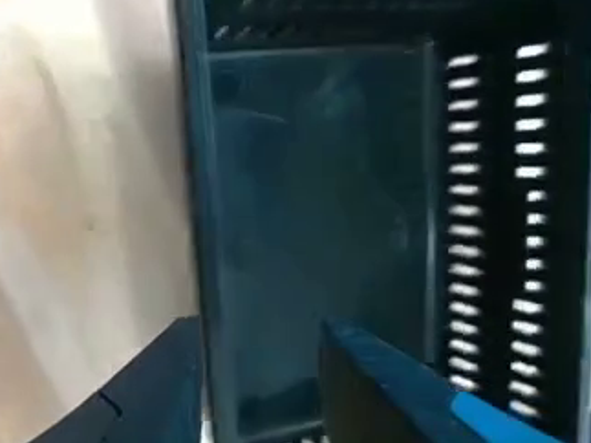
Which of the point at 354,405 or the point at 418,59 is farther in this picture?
the point at 418,59

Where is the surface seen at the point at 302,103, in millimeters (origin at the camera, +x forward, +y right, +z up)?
(203, 2, 39)

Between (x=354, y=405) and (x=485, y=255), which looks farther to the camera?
(x=485, y=255)

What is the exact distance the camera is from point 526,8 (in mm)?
182

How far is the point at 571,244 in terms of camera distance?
7.54 inches

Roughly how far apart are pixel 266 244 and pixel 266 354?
0.040m

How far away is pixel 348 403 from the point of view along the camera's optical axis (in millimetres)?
89

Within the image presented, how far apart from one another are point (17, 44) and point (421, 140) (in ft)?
0.456

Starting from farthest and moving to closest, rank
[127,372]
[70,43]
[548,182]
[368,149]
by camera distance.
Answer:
[368,149]
[548,182]
[70,43]
[127,372]

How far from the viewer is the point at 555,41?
185 mm

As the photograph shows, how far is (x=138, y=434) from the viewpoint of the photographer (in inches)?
2.39

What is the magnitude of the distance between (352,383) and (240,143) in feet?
0.396

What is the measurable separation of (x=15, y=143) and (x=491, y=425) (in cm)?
15.0

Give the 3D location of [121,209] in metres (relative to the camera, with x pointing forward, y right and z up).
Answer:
(0.183, -0.055, 0.004)

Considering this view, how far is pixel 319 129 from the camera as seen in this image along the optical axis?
0.678 ft

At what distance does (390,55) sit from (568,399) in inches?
4.97

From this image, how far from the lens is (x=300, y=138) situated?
0.204m

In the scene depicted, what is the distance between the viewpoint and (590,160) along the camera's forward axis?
0.604 ft

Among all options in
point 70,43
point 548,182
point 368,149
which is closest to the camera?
point 70,43

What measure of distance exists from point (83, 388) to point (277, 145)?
0.103 metres

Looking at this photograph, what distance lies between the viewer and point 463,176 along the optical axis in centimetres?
21.9

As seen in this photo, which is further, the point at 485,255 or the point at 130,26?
the point at 485,255

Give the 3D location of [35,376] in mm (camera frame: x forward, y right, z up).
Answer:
(177, -82, -49)
